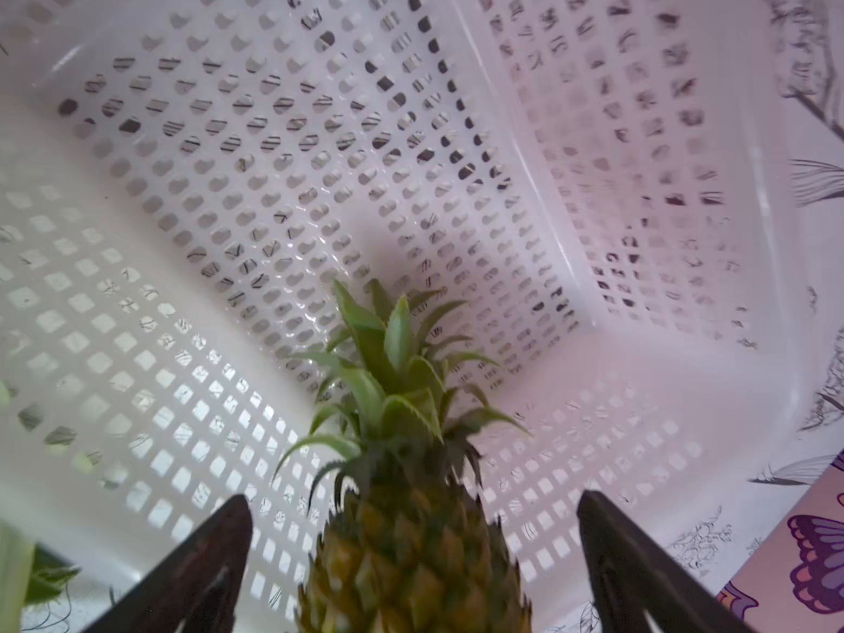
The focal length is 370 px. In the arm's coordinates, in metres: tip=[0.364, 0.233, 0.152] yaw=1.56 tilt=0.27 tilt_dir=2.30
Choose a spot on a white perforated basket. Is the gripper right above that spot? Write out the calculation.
White perforated basket: at (177, 156)
Going straight down, the gripper lands at: (373, 331)
Gap right in the image ≈ -0.093 m
Gap up in the image ≈ 0.091 m
Image right, in the arm's axes = (cos(yaw), sin(yaw)) = (cos(1.56), sin(1.56)) = (0.011, 1.000)
Image up, in the arm's axes = (-sin(yaw), cos(yaw)) = (-1.000, 0.011)
Move = gap right × image right + gap up × image up = -0.093 × (0.011, 1.000) + 0.091 × (-1.000, 0.011) = (-0.092, -0.092) m
Target = tip + move = (0.364, 0.233) + (-0.092, -0.092) = (0.272, 0.141) m
Length of the move = √((-0.092)² + (-0.092)²) = 0.130 m
Lined up (within 0.02 m)? 0.130 ≥ 0.02, so no
